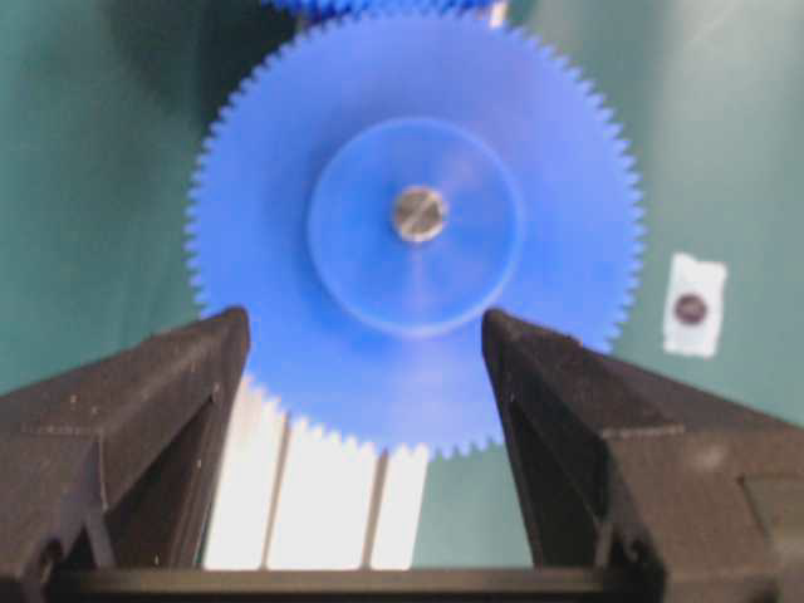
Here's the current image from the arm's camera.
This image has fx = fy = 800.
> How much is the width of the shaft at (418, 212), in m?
0.013 m.
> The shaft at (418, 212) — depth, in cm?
19.7 cm.
